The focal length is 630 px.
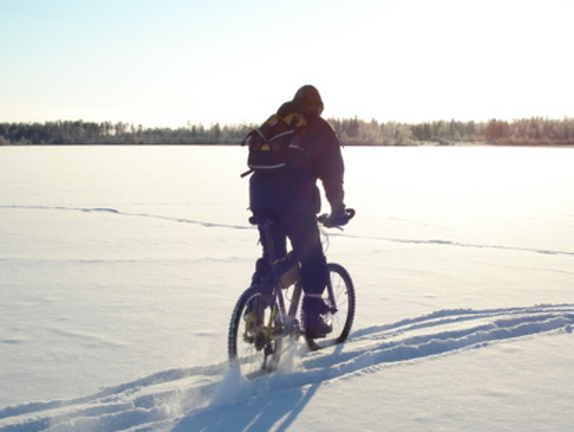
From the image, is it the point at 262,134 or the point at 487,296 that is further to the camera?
the point at 487,296

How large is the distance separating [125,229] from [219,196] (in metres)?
5.86

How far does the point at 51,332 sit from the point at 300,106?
8.04ft

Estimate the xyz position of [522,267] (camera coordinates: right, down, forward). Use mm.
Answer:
(2701, 591, 7289)

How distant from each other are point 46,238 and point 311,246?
241 inches

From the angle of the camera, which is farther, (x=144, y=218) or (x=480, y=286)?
(x=144, y=218)

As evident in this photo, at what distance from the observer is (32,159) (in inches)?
1214

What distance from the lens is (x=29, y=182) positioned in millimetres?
18198

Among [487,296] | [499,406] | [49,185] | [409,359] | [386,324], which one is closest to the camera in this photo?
[499,406]

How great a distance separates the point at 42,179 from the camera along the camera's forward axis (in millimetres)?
19192

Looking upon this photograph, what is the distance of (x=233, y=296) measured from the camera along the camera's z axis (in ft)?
19.0

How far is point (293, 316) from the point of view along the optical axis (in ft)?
13.1

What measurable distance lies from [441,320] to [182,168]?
21.1 metres

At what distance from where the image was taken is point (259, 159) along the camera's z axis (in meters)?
3.67

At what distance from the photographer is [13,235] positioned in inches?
357

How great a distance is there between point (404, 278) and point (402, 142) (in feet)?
149

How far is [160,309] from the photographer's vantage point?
17.3 ft

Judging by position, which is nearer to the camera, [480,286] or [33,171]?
[480,286]

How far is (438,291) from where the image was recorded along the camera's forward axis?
5970mm

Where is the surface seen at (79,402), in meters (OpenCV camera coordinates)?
(-1.10, 0.98, 3.30)

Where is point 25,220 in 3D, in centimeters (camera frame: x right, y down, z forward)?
(-443, 7, 1073)

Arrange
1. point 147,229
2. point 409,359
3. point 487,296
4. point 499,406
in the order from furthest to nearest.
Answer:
point 147,229, point 487,296, point 409,359, point 499,406

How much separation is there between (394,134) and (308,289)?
51363 mm
